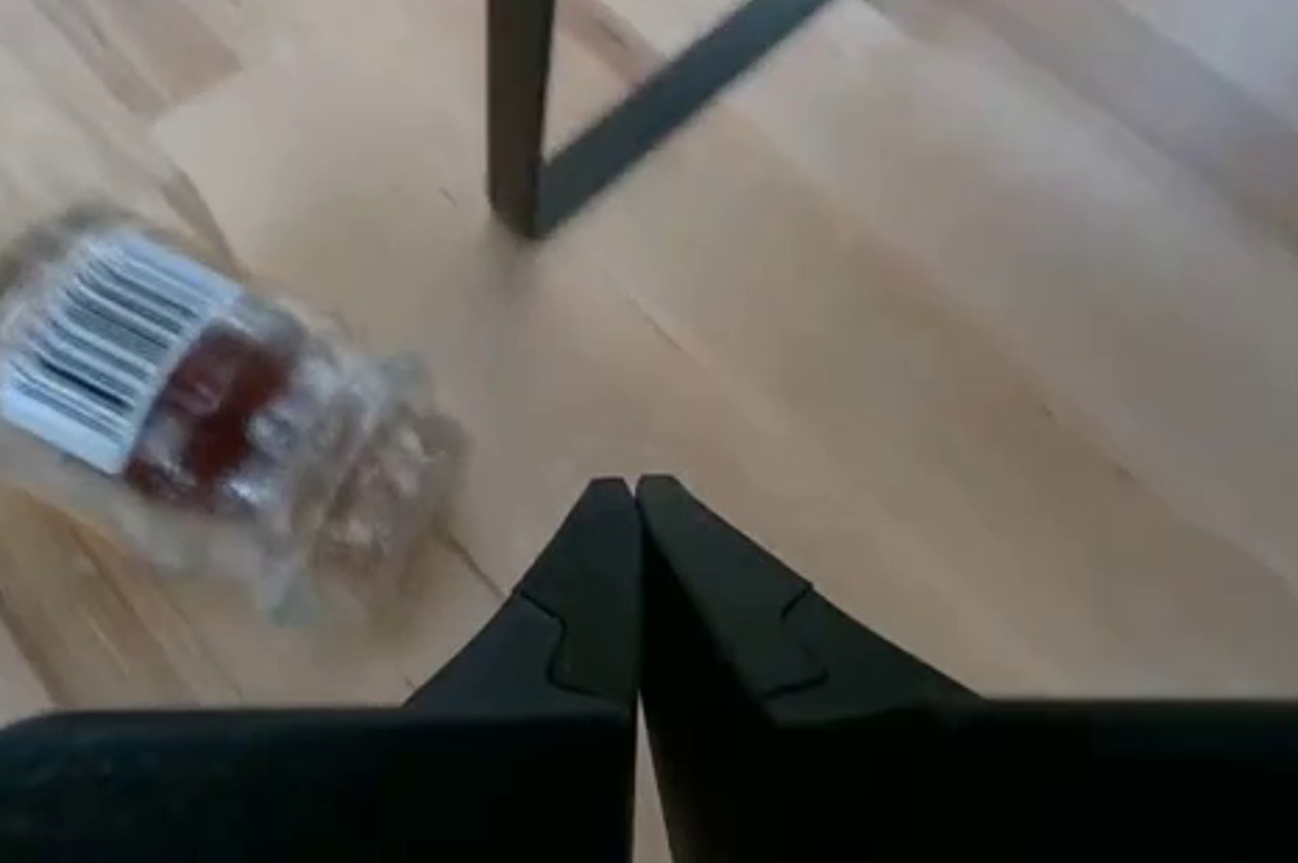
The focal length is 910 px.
Prompt: Let me know the length of the white label.
Options: 1.7 cm | 2.8 cm
Response: 2.8 cm

Prompt: From the camera, how far is the white label?
Options: 5.6 cm | 11.1 cm
Response: 11.1 cm

